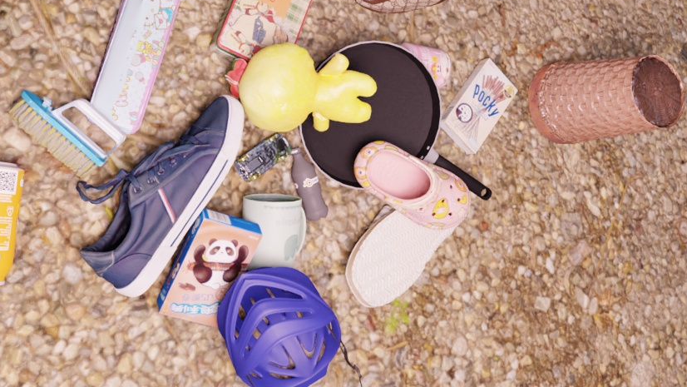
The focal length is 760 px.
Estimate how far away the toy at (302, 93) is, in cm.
106.4
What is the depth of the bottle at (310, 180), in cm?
112.5
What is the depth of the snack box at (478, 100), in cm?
129.0
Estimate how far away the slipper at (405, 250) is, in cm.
118.0
